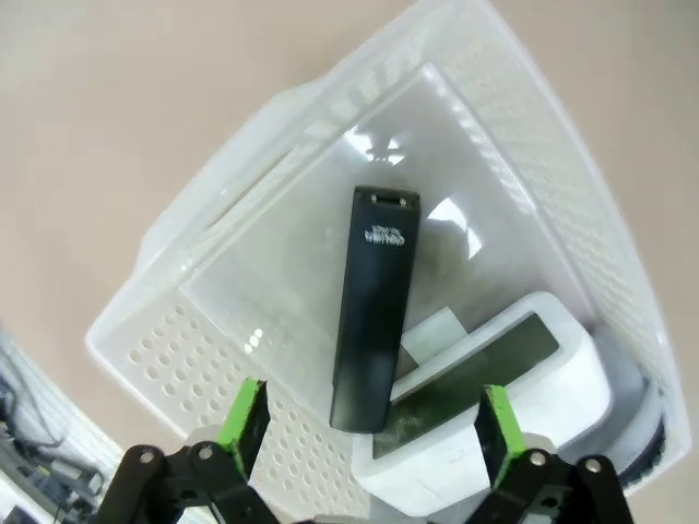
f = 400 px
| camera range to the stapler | 18.0 centimeters |
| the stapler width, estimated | 2.9 centimeters |
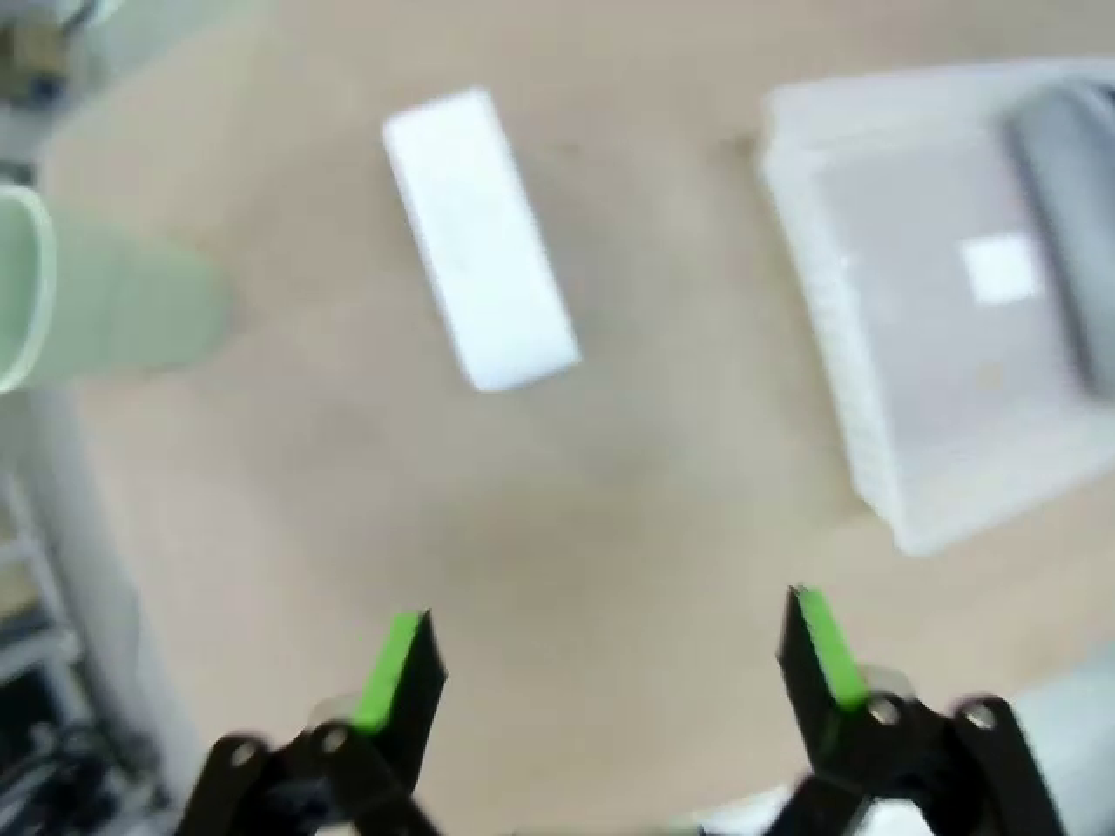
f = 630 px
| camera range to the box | 26.2 centimeters |
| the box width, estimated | 5.1 centimeters |
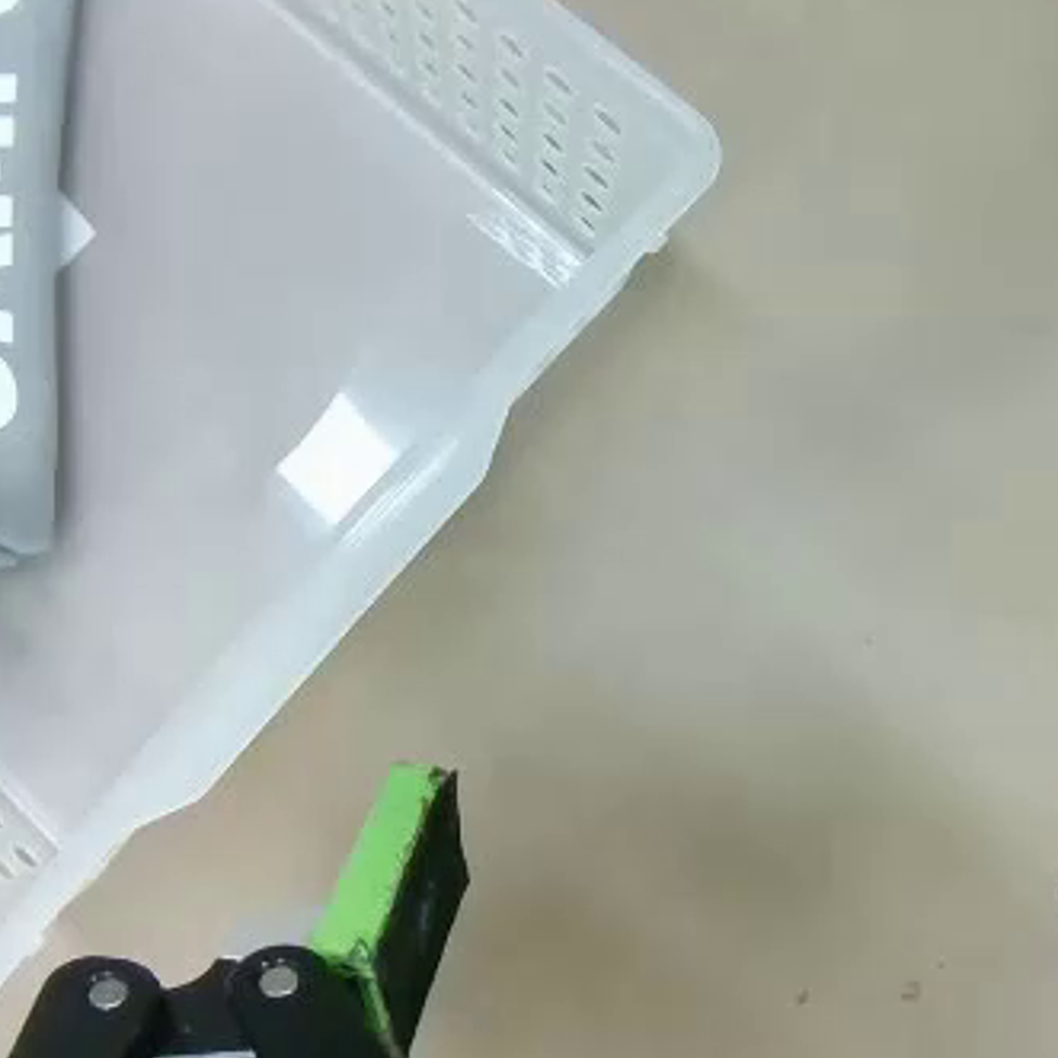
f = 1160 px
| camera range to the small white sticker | 25.7 centimeters |
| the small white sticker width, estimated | 2.4 centimeters |
